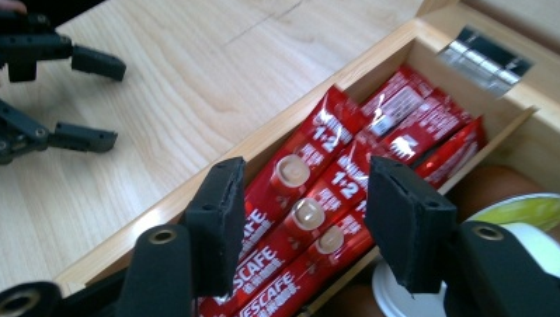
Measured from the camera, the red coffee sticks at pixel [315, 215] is 5.7 inches away.
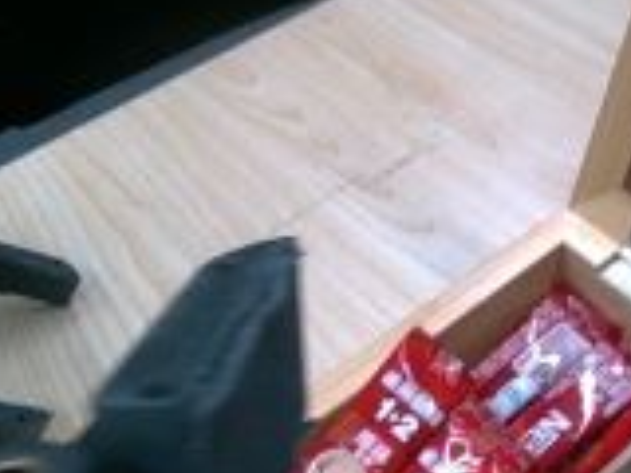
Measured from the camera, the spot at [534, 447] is 9.8 inches away.
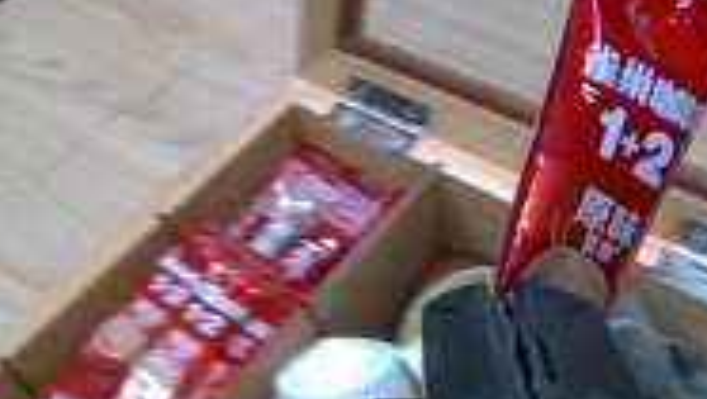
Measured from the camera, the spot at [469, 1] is 18.5 inches away.
